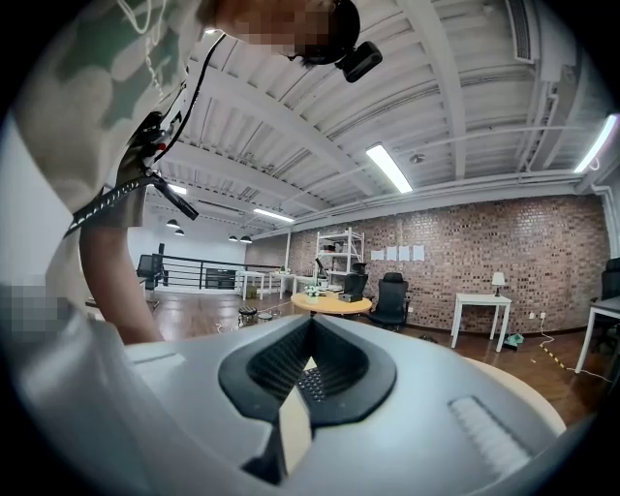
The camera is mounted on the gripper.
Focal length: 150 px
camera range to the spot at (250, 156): 2.263 m.
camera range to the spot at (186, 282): 3.857 m.
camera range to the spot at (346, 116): 1.444 m.
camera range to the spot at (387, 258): 2.894 m.
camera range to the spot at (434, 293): 2.120 m.
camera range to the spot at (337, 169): 2.115 m.
